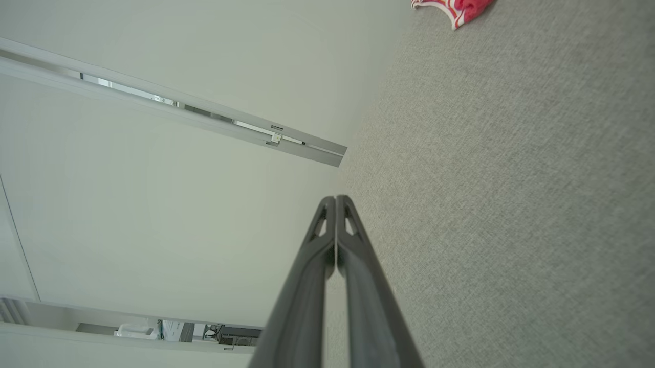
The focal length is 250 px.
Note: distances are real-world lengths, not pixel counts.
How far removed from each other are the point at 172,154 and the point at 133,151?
0.359ft

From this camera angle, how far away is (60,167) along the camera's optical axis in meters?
0.738

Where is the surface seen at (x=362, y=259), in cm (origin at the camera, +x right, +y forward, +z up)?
(1.0, 7.3, -2.2)

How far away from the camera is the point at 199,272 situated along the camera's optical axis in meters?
1.029

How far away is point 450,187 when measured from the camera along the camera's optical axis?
0.647ft

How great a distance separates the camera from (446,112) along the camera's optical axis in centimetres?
22.2

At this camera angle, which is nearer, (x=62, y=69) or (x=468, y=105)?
(x=468, y=105)

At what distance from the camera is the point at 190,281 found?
3.447 ft

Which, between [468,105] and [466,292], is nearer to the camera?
[466,292]

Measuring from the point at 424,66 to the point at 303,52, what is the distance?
1.513 feet

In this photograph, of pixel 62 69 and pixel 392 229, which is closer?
pixel 392 229

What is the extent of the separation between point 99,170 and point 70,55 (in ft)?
1.083

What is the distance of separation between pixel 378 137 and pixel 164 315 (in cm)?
133.2

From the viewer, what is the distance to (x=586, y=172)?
0.121 metres

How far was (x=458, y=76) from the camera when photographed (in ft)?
0.721

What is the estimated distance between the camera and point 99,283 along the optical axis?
99.5 centimetres

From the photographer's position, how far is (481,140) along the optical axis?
18.1 centimetres

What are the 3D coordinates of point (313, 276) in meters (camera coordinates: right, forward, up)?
(-0.004, 0.069, -0.025)

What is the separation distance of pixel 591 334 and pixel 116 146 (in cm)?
98.1

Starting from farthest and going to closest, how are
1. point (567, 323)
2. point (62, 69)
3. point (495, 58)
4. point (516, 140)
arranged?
point (62, 69)
point (495, 58)
point (516, 140)
point (567, 323)

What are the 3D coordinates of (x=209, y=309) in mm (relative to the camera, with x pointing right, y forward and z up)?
(-547, 1161, -589)

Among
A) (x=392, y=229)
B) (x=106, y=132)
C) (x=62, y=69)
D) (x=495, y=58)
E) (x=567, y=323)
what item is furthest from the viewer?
(x=106, y=132)

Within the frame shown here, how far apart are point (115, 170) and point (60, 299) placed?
0.761 metres
